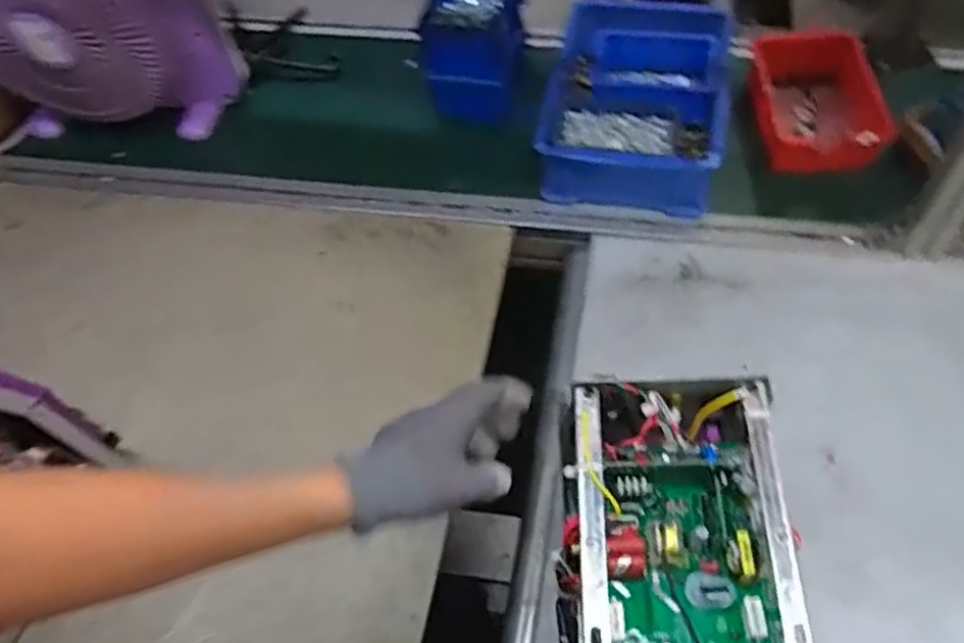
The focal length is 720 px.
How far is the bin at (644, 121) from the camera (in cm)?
91.8
